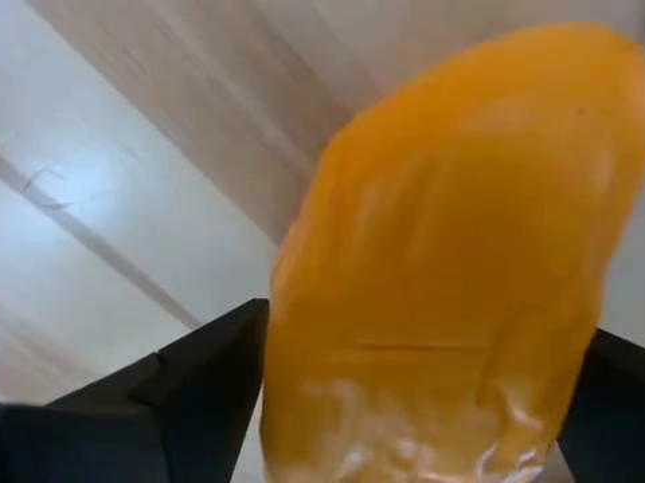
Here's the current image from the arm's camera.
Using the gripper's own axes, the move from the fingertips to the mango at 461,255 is 6 mm right, 30 mm up and 32 mm back.
